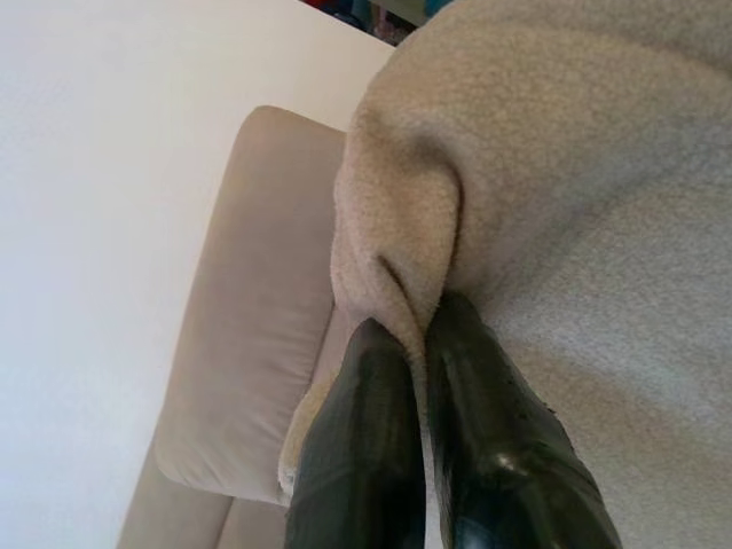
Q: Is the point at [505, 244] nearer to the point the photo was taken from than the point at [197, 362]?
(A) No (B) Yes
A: B
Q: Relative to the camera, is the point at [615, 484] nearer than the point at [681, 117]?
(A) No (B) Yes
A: A
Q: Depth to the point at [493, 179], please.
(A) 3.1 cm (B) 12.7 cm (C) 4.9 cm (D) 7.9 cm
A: D
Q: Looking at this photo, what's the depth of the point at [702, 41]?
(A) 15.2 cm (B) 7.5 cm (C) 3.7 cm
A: B
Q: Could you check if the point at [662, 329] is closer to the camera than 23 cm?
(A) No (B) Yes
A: B
